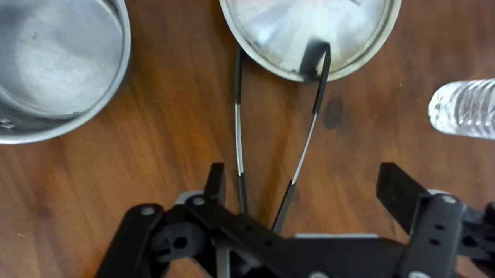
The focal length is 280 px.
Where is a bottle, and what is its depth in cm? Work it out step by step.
Location: (464, 108)
Edges: (461, 81), (461, 135)
Apparent span = 135 - 81 = 54 px
True span ≈ 6.2 cm
Distance = focal length * true span / apparent span = 280 * 6.2 / 54 = 32.1 cm
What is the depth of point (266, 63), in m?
0.27
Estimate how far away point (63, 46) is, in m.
0.26
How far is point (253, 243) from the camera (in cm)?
8.4
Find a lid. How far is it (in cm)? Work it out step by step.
Location: (306, 24)
Edges: (236, 41), (385, 41)
Apparent span = 385 - 236 = 149 px
True span ≈ 15.7 cm
Distance = focal length * true span / apparent span = 280 * 15.7 / 149 = 29.5 cm
